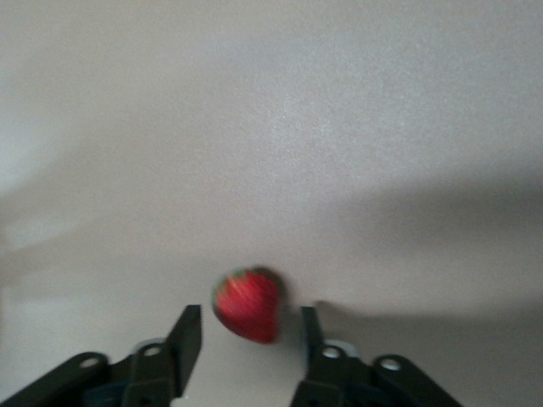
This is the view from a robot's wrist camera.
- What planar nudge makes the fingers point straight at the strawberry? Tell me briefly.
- Move 0.2 cm to the left and 2.0 cm up.
